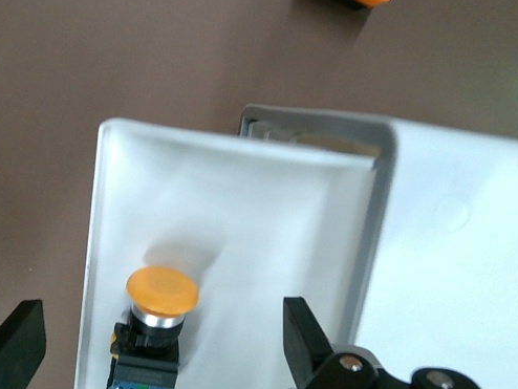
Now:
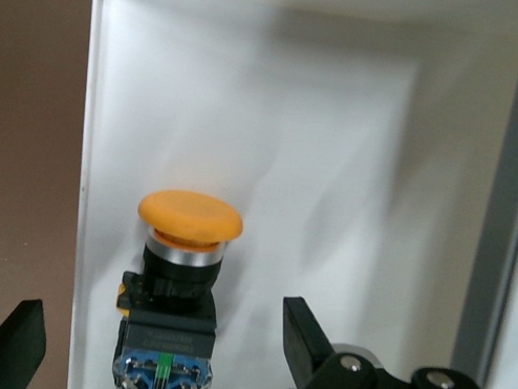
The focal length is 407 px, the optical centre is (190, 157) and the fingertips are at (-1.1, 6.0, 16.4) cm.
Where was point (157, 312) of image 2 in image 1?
[137, 357]
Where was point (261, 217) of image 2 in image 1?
[212, 289]
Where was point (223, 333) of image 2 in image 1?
[186, 366]
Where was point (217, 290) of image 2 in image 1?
[182, 337]
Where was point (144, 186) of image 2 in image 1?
[132, 261]
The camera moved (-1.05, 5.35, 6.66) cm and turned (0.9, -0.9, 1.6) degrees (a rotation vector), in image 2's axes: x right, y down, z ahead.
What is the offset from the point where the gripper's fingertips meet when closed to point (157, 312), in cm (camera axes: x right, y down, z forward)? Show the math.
Match in image 1: (137, 357)
Lens distortion: small
Corrected for the turn = (137, 357) rotated by (-0.9, 0.9, -1.6) degrees = (149, 366)
Disparity in y = 366 - 312 = 54 px
Pixels from centre = 366 - 157 = 209 px
Depth = (focal length × move down - pixels from centre × move ahead) / disparity = (407 × 5.35 - 209 × 6.66) / 54 = (2177.45 - 1391.94) / 54 = 785.51 / 54 = 14.5 cm
Right of the camera = (x - centre x) × depth / focal length = (157 - 190) × 14.5 / 407 = -1.2 cm
Down from the camera = (y - centre y) × depth / focal length = (312 - 157) × 14.5 / 407 = 5.5 cm
From the fingertips = (right, down, depth) - fingertips = (-1.2, 5.5, 14.5) - (-1.1, 6.0, 16.4) = (-0.1, -0.5, -1.9) cm
Would the fingertips close on that exact spot? yes
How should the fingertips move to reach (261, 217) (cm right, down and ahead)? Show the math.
Match in image 1: (212, 289)
Lens distortion: small
Corrected for the turn = (212, 289) rotated by (-0.9, 0.9, -1.6) degrees = (222, 295)
Disparity in y = 295 - 217 = 78 px
Pixels from centre = 295 - 157 = 138 px
Depth = (focal length × move down - pixels from centre × move ahead) / disparity = (407 × 5.35 - 138 × 6.66) / 78 = (2177.45 - 919.08) / 78 = 1258.37 / 78 = 16.1 cm
Right of the camera = (x - centre x) × depth / focal length = (261 - 190) × 16.1 / 407 = 2.8 cm
Down from the camera = (y - centre y) × depth / focal length = (217 - 157) × 16.1 / 407 = 2.4 cm
From the fingertips = (right, down, depth) - fingertips = (2.8, 2.4, 16.1) - (-1.1, 6.0, 16.4) = (3.9, -3.6, -0.3) cm
Would the fingertips close on that exact spot? no
